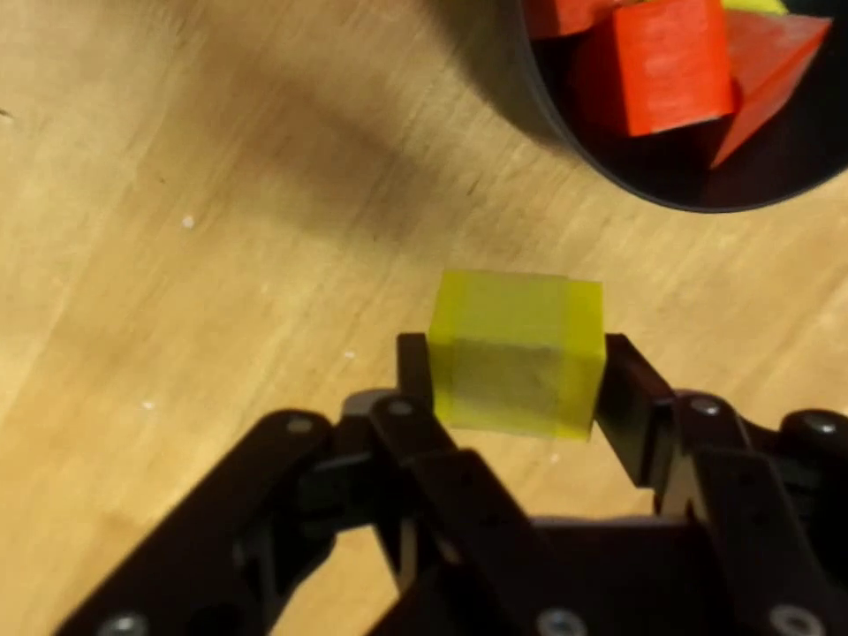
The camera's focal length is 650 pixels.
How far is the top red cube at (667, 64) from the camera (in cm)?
21.5
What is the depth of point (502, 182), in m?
0.27
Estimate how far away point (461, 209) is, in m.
0.27
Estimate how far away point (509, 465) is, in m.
0.34
